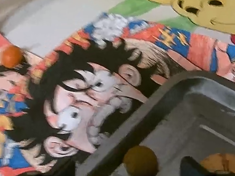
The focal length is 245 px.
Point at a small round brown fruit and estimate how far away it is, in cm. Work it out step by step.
Location: (140, 163)
Endpoints: (127, 172), (156, 157)
Apparent span = √((156 - 127)² + (172 - 157)²) = 33 px
True span ≈ 2.6 cm
Distance from the camera = focal length · true span / apparent span = 245 · 2.6 / 33 = 19.3 cm
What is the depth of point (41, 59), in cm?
32.1
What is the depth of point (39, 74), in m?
0.302
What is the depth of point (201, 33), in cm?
29.9
